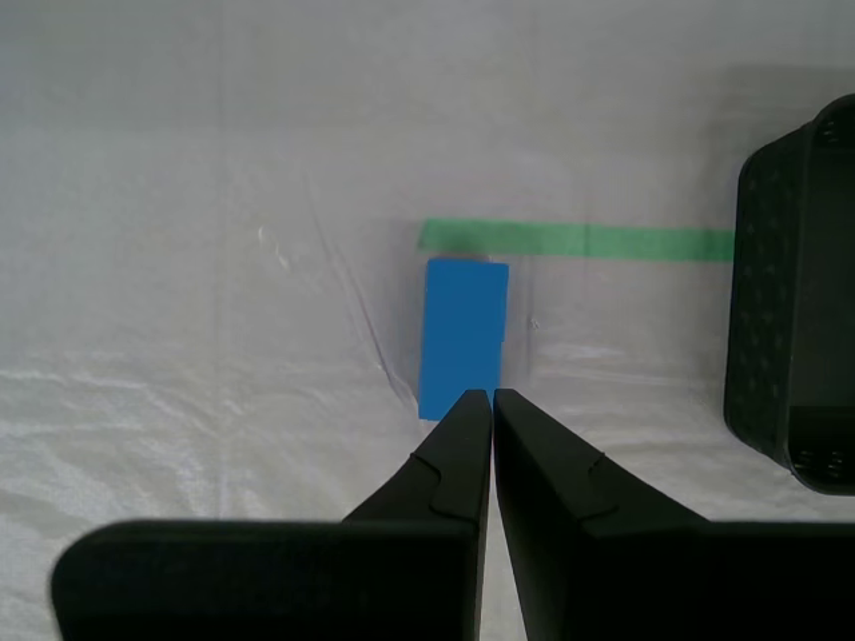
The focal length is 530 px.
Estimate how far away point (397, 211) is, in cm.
28.9
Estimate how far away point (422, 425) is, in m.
0.297
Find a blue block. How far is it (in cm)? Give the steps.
Location: (464, 338)
Edges: (422, 338), (502, 343)
Span in pixels = sqrt((502 - 422)^2 + (343 - 338)^2) = 80 px
True span ≈ 4.0 cm
Depth = focal length * true span / span in pixels = 530 * 4.0 / 80 = 26.5 cm
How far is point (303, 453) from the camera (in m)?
0.293
